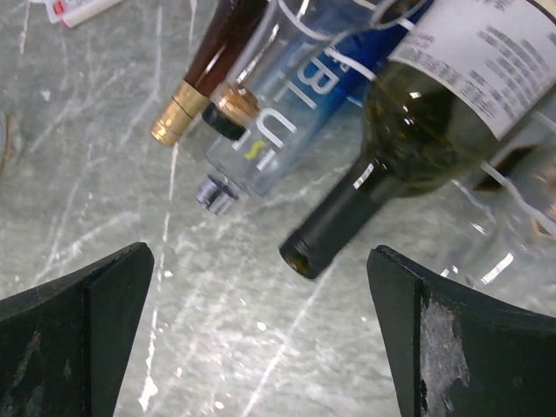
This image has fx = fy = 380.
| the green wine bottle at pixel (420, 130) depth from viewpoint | 18.4 centimeters |
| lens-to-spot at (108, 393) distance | 11.2 centimeters |
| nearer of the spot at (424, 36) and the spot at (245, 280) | the spot at (424, 36) |
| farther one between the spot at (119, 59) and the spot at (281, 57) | the spot at (119, 59) |
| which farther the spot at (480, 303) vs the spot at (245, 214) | the spot at (245, 214) |
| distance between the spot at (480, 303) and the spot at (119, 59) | 43.4 centimeters |
